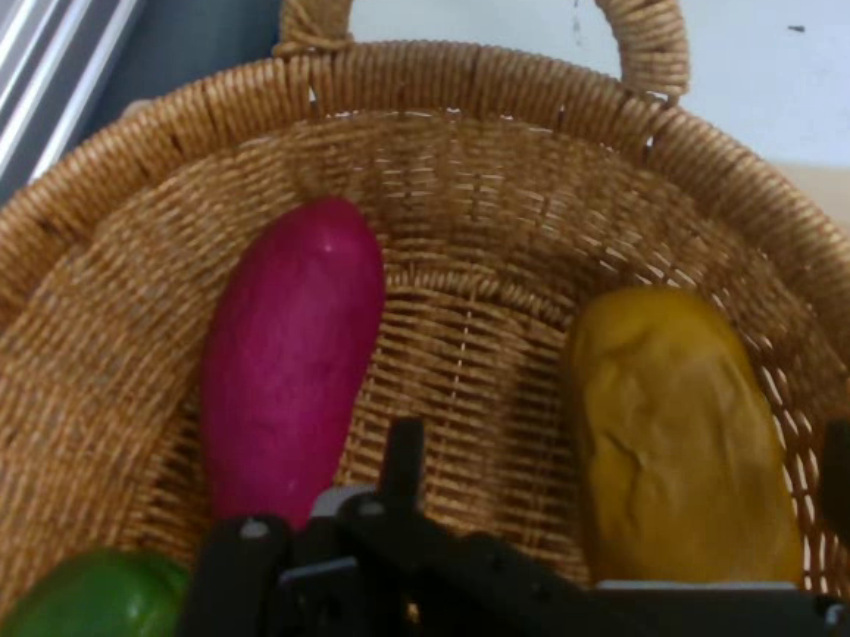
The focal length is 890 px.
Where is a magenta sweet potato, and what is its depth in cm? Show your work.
Position in the image: (287, 350)
Edges: (206, 336), (361, 384)
Size in the image = sqrt((361 - 206)^2 + (384 - 336)^2) = 162 px
Actual size: about 4.5 cm
Distance = focal length * actual size / size in the image = 890 * 4.5 / 162 = 24.7 cm
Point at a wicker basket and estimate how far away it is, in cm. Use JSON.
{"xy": [486, 91], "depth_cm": 24.8}
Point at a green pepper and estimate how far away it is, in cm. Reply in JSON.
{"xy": [96, 600], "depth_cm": 20.9}
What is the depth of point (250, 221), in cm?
28.0
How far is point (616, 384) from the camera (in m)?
0.22
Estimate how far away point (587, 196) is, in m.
0.27
